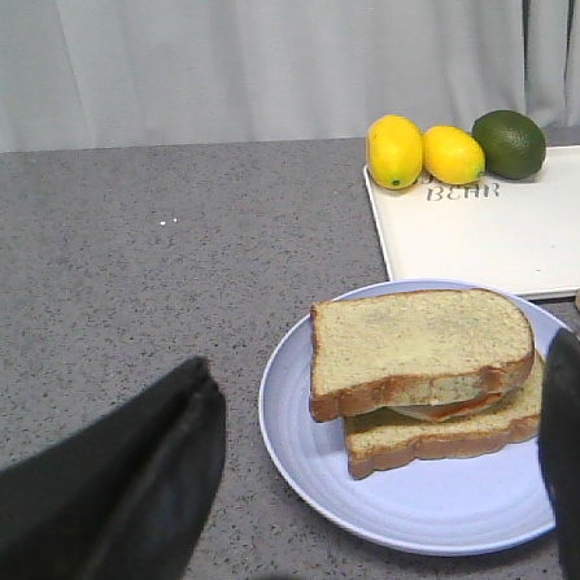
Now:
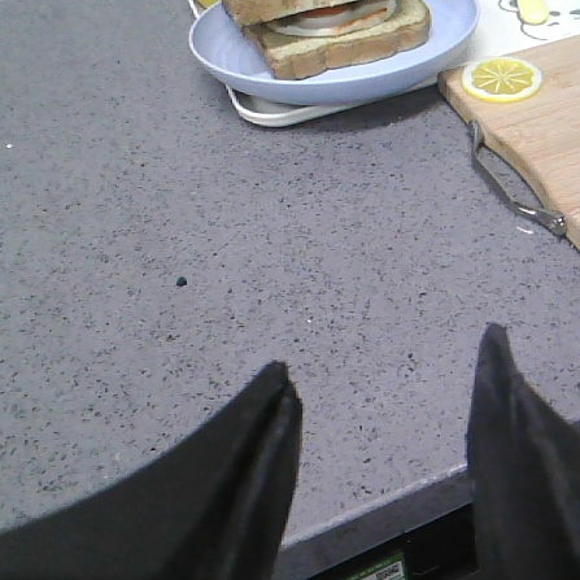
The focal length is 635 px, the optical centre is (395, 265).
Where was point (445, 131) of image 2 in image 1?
hidden
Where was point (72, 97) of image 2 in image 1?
[254, 244]
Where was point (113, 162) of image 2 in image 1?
[279, 312]
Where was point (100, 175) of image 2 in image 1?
[266, 322]
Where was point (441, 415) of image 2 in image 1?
out of view
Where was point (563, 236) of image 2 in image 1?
out of view
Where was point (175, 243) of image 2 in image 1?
hidden
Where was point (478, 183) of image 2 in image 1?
out of view
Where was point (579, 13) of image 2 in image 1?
out of view
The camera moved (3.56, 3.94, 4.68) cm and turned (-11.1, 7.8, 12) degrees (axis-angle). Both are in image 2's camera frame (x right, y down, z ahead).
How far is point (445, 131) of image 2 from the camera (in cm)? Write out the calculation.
Same point in image 1: hidden, so can't triangulate
Depth by eye ≈ 45.4 cm
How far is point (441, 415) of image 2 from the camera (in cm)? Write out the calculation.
Same point in image 1: out of view, so can't triangulate
Depth by eye ≈ 30.0 cm
